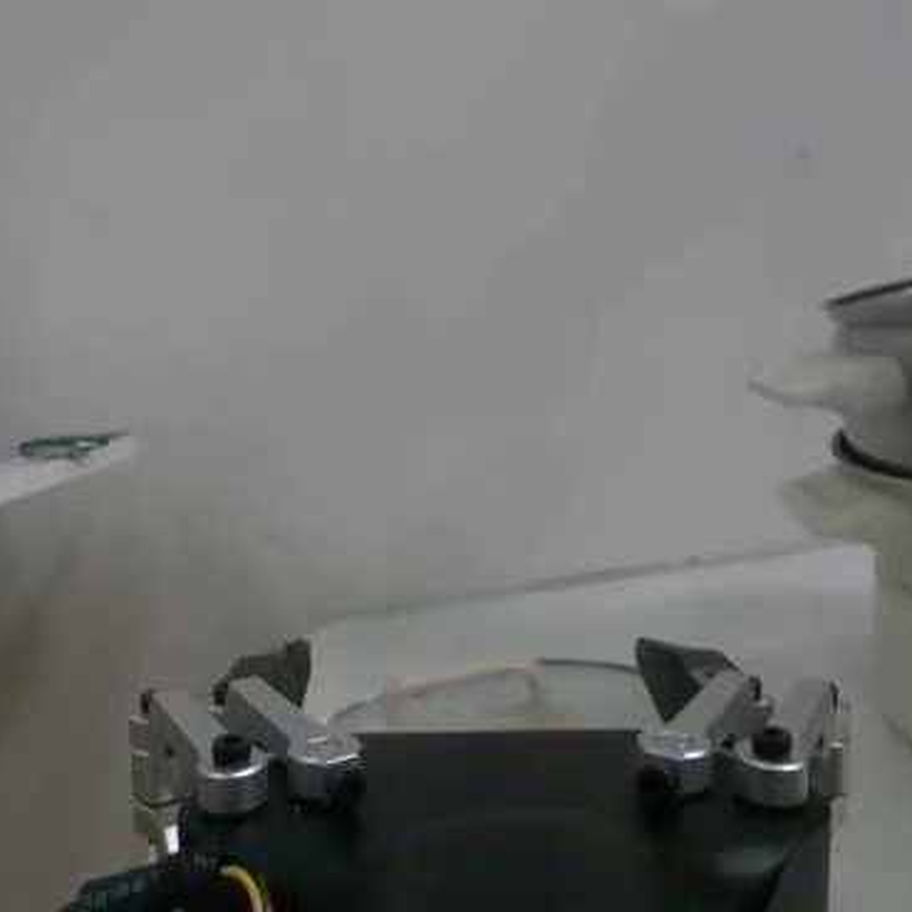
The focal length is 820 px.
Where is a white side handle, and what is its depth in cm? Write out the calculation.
Location: (848, 385)
Edges: (749, 378), (905, 389)
Size in pixels = √((905 - 749)² + (389 - 378)²) = 156 px
Actual size ≈ 6.8 cm
Distance from the camera = focal length · actual size / size in pixels = 820 · 6.8 / 156 = 35.7 cm
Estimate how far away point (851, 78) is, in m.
0.635
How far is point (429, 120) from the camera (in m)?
0.692
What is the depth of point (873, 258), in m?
0.657
